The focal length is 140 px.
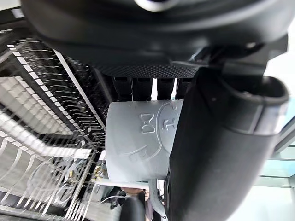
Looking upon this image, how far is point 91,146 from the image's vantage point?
2.086 feet

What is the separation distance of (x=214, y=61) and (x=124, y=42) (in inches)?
1.17

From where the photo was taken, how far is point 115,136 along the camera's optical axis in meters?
0.10

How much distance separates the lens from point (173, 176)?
6.8 cm

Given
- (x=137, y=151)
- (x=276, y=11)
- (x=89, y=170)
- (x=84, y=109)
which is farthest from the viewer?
(x=89, y=170)

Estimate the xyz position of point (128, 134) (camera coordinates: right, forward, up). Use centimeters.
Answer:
(-1.9, 10.2, -1.3)

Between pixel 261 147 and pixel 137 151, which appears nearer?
pixel 261 147

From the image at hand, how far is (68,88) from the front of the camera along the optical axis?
401 millimetres

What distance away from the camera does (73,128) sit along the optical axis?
54.4 centimetres

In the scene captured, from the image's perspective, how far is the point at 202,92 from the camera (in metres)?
0.05

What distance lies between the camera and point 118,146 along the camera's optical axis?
10.1 centimetres

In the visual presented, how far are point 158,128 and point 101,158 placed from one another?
0.60 meters

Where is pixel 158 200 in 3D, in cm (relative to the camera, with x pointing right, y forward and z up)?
(0.3, 9.5, -5.8)

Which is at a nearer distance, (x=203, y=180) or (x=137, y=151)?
(x=203, y=180)

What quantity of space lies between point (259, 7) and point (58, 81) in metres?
0.46

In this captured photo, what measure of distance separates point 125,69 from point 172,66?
0.03 m

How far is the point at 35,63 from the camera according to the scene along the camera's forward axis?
34.1 centimetres
